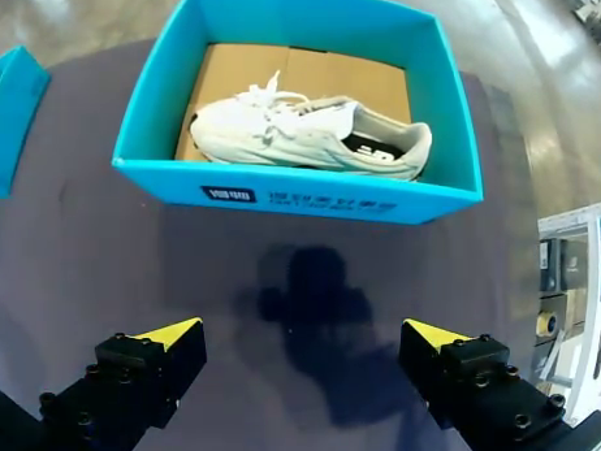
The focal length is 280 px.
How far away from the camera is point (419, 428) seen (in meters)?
0.322

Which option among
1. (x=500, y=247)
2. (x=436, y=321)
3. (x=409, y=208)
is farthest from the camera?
(x=500, y=247)

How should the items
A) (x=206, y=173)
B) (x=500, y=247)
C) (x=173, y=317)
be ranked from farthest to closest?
(x=500, y=247)
(x=173, y=317)
(x=206, y=173)

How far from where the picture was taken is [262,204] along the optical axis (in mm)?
319

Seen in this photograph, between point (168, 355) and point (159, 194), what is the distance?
0.858 feet

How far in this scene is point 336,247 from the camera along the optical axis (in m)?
0.357

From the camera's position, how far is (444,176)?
1.018ft

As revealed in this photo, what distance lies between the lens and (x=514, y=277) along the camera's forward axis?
1.243ft

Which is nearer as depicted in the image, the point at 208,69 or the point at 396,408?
the point at 396,408

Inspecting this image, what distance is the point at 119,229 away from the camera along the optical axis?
0.332 m

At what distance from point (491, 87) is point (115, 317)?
2.741 feet

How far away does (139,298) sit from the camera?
12.62 inches

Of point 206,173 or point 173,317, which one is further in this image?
point 173,317

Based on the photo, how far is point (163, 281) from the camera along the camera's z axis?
328 millimetres

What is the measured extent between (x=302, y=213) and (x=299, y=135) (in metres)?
0.115

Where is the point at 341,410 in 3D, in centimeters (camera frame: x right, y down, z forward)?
(5.7, 26.1, 32.0)

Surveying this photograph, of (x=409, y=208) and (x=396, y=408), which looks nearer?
(x=409, y=208)

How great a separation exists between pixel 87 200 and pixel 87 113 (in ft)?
0.571

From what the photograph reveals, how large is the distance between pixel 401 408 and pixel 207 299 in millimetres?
327

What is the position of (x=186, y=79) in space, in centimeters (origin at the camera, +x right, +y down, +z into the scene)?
(-16.8, -21.4, 33.8)

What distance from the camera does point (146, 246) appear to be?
333mm

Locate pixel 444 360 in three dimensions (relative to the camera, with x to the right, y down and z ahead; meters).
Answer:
(0.049, 0.046, 0.076)

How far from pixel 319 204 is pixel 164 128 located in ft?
0.717
